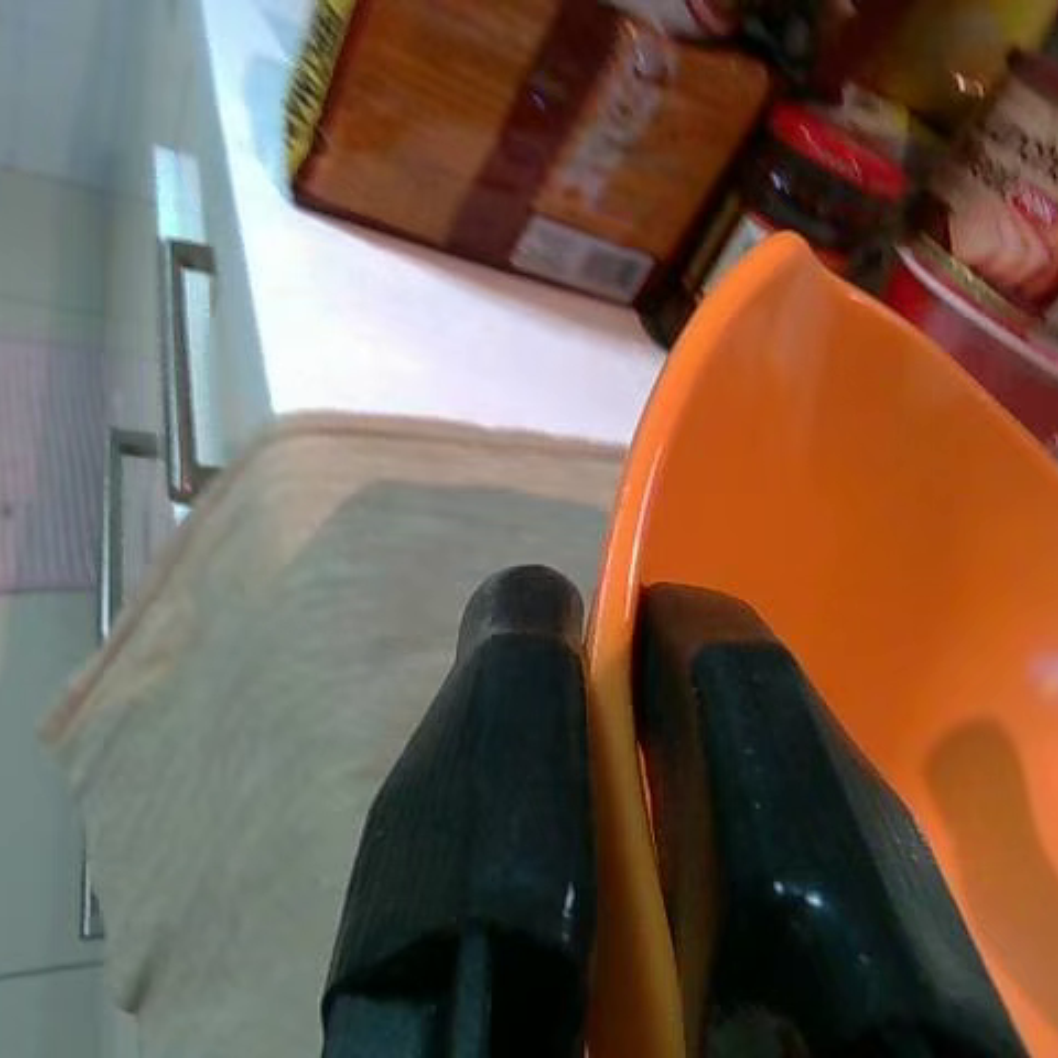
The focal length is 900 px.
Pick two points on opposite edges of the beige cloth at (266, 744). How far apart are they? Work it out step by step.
True size ≈ 19.1 cm
Opposite edges: (116, 1001), (452, 428)
Apparent size = √((452 - 116)² + (1001 - 428)²) = 664 px
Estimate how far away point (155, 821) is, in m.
0.258
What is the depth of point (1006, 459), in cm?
19.5
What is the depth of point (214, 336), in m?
0.367
